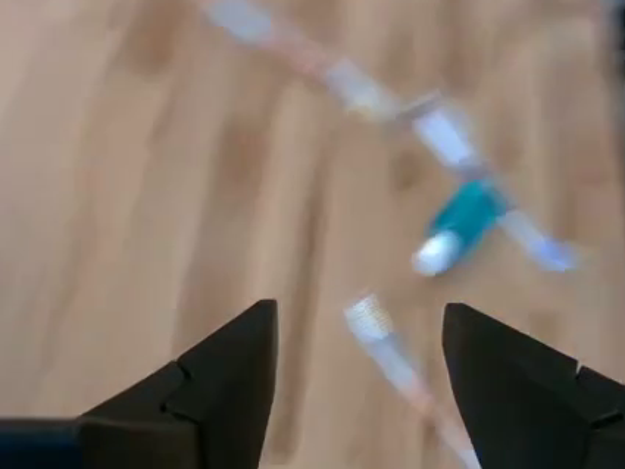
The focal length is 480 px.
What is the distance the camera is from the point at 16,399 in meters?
0.263

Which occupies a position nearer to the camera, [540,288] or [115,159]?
[115,159]

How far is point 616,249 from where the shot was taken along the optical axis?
0.450 metres

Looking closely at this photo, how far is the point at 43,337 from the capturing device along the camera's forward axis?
0.278 metres

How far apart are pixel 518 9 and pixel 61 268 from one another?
0.523 m

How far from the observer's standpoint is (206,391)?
6.5cm

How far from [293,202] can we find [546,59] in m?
0.350

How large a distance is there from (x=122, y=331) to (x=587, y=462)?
28.0cm

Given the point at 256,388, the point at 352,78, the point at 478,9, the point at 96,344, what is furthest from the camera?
the point at 478,9

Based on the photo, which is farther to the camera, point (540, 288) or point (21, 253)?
point (540, 288)

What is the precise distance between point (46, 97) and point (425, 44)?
13.05 inches

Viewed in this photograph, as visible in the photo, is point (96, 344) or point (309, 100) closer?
point (96, 344)

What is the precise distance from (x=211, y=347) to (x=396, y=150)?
35.0cm

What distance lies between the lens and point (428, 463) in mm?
323

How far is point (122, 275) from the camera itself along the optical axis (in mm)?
304

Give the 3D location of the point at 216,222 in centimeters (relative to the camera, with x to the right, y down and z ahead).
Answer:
(-6.7, -0.8, 33.5)

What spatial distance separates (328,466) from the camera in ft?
0.990

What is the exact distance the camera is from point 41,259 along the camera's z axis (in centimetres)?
29.2

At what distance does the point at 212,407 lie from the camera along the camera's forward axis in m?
0.061

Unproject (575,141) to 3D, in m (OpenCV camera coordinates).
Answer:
(0.270, -0.095, 0.483)

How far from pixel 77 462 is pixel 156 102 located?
13.77 inches

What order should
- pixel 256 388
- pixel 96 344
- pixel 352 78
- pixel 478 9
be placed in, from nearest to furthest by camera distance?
pixel 256 388, pixel 96 344, pixel 352 78, pixel 478 9

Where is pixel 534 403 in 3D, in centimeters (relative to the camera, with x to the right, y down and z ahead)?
(3.3, 2.5, 6.9)
